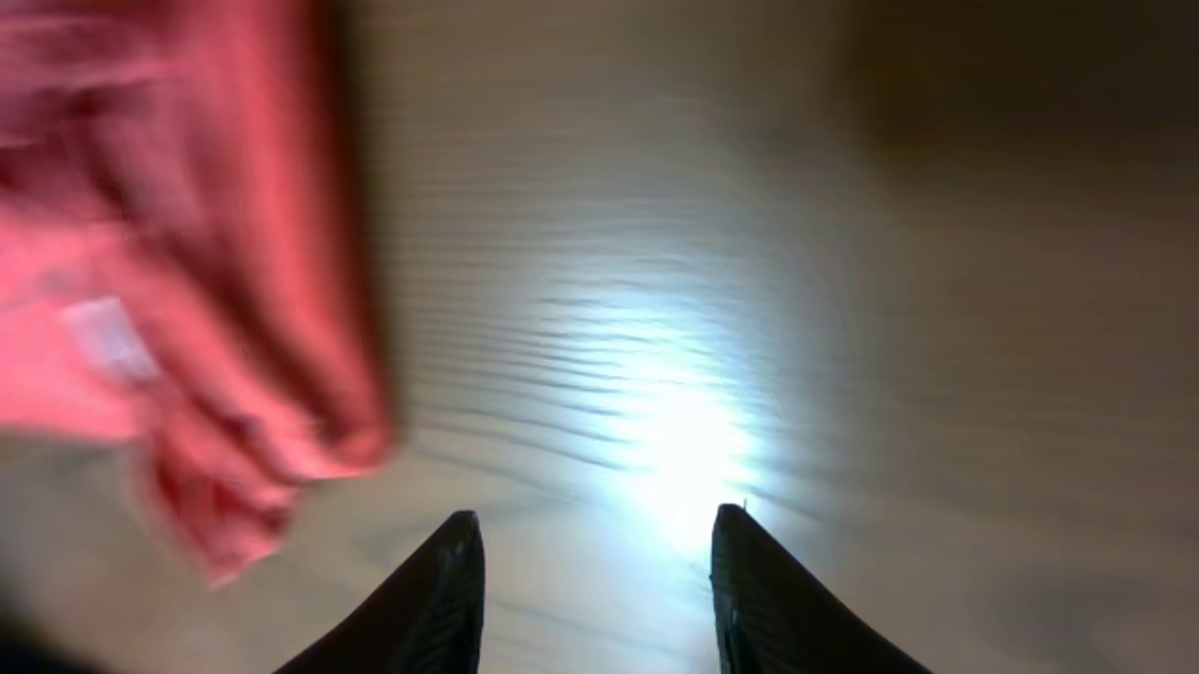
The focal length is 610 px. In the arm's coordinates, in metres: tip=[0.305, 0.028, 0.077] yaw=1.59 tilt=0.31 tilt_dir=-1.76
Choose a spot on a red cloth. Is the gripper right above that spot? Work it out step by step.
Red cloth: pixel (156, 85)
Going straight down, the gripper lands at: (689, 349)
Error right in the image ≈ -0.151 m
Error up in the image ≈ 0.071 m
Image right, in the arm's axes = (cos(yaw), sin(yaw)) = (cos(1.59), sin(1.59)) = (-0.019, 1.000)
Image up, in the arm's axes = (-sin(yaw), cos(yaw)) = (-1.000, -0.019)
Move = error right × image right + error up × image up = -0.151 × (-0.019, 1.000) + 0.071 × (-1.000, -0.019) = (-0.068, -0.152) m
Target = tip + move = (0.305, 0.028) + (-0.068, -0.152) = (0.237, -0.124) m
Length of the move = √((-0.068)² + (-0.152)²) = 0.167 m
Lined up (within 0.02 m)? 0.167 ≥ 0.02, so no
